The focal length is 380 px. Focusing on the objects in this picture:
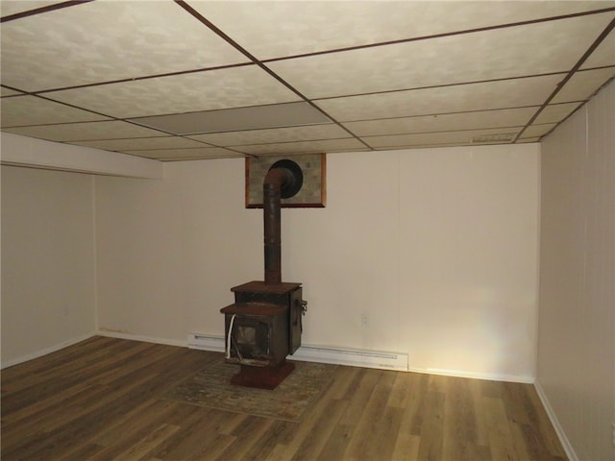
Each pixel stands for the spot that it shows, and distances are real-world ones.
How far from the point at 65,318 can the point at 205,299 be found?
1810 mm

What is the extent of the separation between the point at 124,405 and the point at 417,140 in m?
3.44

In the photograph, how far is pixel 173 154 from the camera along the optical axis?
406 cm

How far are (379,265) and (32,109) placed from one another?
10.3 feet

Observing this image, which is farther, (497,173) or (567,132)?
(497,173)

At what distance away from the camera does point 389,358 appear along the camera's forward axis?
12.9 ft

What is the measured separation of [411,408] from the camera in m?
3.16

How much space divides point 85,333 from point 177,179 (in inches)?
95.9

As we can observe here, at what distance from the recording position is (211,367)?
4.04 meters

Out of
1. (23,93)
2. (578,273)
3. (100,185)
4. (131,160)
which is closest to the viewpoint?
(23,93)

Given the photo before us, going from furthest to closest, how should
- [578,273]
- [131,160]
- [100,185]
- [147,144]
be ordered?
[100,185] → [131,160] → [147,144] → [578,273]

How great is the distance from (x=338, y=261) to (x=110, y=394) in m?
2.52

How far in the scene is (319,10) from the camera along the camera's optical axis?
3.82 ft

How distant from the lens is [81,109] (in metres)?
2.33

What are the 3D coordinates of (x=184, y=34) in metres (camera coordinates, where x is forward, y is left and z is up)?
(1.33, 0.44, 0.69)

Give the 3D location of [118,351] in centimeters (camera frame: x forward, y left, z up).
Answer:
(454, 227, -146)

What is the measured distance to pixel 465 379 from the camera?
12.1ft

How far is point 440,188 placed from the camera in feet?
12.3

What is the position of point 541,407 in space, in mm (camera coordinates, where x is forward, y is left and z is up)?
(3125, -1936, -1467)

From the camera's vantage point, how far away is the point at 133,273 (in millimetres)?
4961

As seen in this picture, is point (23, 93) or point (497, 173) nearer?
point (23, 93)

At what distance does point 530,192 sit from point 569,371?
1.67 m

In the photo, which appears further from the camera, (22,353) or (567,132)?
(22,353)
